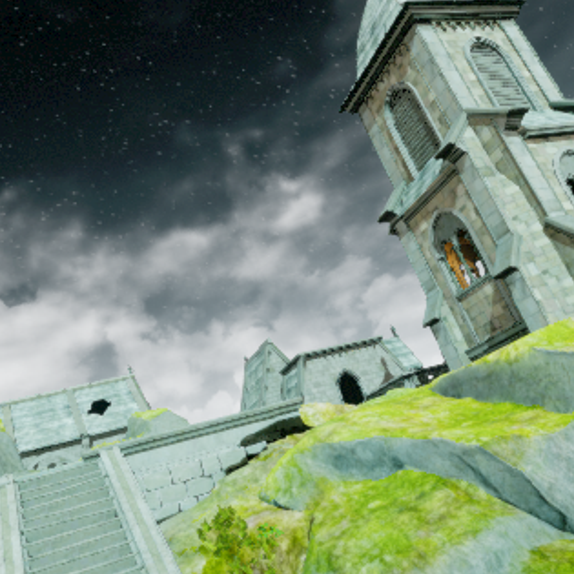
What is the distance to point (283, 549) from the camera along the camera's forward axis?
1126 centimetres

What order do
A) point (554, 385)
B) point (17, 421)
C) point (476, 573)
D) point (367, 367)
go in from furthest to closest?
point (17, 421) > point (367, 367) > point (554, 385) > point (476, 573)

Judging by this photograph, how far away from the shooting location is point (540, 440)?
11255 millimetres

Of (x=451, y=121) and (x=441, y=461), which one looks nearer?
(x=441, y=461)

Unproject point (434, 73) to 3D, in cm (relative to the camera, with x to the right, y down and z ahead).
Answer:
(534, -799, 2329)

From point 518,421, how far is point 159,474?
26.7 ft

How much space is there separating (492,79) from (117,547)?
70.1 ft

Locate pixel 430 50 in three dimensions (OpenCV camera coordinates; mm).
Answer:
(5201, -8893, 23316)

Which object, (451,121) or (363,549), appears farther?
(451,121)

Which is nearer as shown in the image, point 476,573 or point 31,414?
point 476,573

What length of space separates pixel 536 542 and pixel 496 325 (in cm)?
1199

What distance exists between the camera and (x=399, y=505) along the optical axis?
11.3m

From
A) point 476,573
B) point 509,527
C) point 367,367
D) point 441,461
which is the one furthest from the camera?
point 367,367

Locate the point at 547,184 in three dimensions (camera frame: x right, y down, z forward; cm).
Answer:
(829, -328, 2063)

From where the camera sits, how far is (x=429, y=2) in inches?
934

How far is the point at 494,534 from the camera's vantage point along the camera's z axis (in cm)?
1002

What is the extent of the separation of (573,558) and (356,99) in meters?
21.6

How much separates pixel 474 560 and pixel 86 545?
7.02 meters

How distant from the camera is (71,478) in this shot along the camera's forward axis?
13.0 metres

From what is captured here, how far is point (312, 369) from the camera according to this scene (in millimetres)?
38869

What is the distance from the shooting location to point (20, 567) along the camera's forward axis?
9991 millimetres

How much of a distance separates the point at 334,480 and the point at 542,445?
13.5 ft

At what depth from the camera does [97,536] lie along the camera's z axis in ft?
36.3
